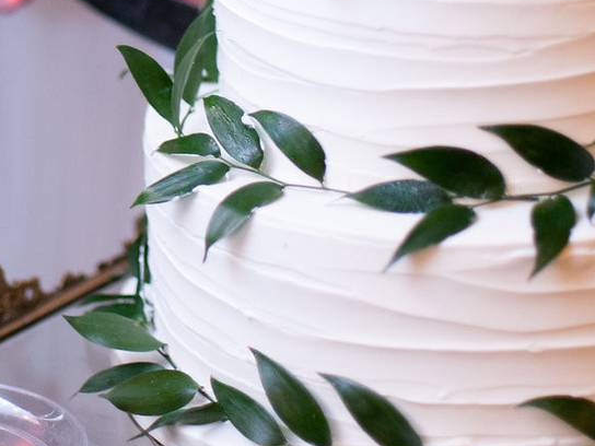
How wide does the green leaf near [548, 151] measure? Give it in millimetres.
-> 18 millimetres
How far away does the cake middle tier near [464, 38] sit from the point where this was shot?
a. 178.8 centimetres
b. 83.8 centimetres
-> b. 83.8 centimetres
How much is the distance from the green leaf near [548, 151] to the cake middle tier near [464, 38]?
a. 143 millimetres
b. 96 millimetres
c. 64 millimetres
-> c. 64 millimetres
